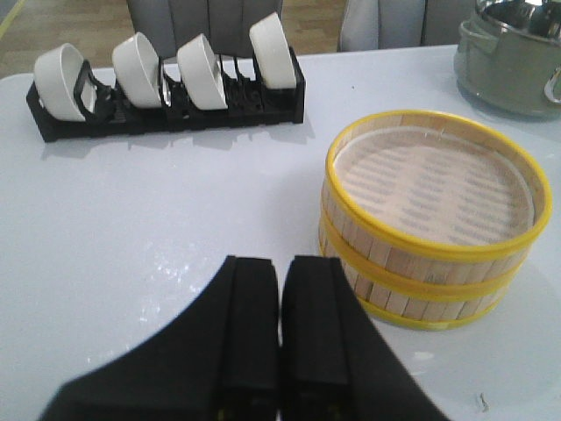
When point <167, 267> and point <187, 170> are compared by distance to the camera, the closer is point <167, 267>.
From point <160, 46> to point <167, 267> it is one thousand one hundred thirty millimetres.
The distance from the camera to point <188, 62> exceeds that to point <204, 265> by one hundred thirty millimetres.
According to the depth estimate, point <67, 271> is four hundred eighty-six millimetres from the camera.
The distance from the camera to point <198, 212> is five hundred fifty-eight millimetres.
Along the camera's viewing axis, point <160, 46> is one thousand four hundred thirty-three millimetres out.
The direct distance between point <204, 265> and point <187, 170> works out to one hundred seventy-two millimetres.
